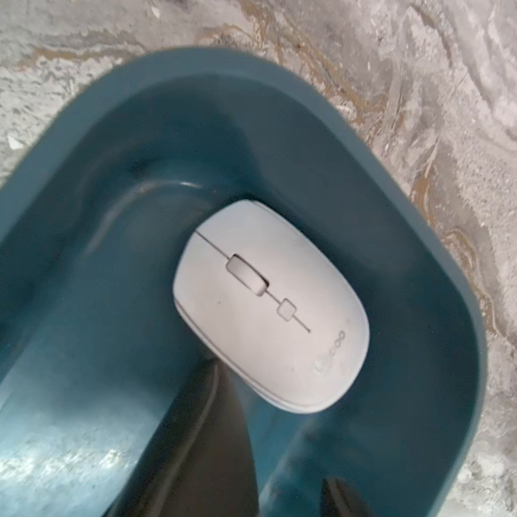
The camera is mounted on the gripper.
At what distance from the camera does the white mouse @ <271, 307> appear?
136 mm.

What's the minimum gripper opening that fits around the white mouse @ <271, 307>?
59 mm.

How long is the white mouse @ <271, 307> please?
92 mm.

